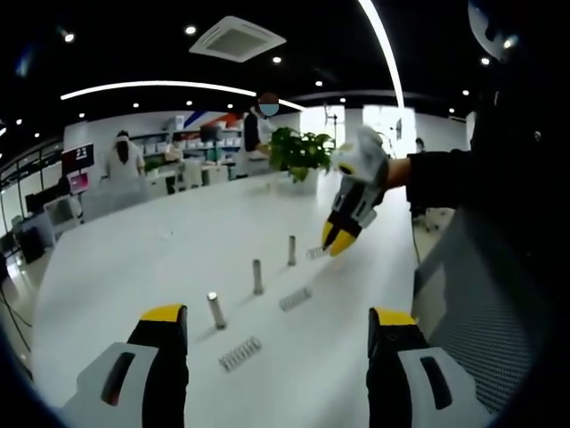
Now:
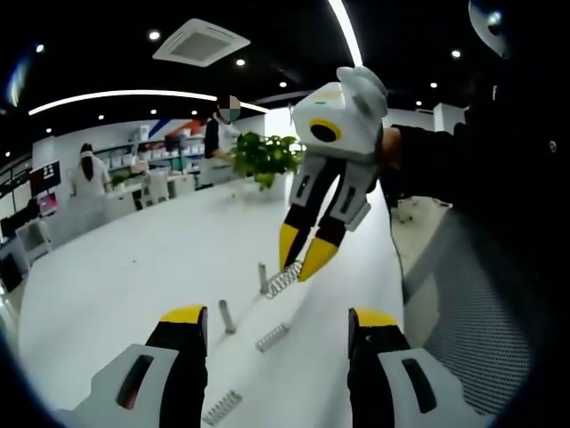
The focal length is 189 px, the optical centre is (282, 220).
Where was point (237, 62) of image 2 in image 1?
[274, 60]
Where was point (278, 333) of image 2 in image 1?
[300, 296]
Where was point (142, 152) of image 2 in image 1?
[176, 140]
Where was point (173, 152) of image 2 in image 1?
[207, 142]
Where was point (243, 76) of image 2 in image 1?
[280, 73]
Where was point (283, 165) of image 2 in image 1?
[317, 161]
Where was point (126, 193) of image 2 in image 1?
[160, 178]
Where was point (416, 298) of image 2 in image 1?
[427, 287]
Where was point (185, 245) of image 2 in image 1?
[221, 223]
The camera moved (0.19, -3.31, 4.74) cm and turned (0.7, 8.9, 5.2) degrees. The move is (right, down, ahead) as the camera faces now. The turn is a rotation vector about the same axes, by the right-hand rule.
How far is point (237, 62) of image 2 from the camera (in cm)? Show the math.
Match in image 1: (274, 60)
Lens distortion: too large to triangulate
Depth ≈ 258.0 cm
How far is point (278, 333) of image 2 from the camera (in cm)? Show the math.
Match in image 1: (300, 296)
Lens distortion: too large to triangulate
Depth ≈ 22.1 cm
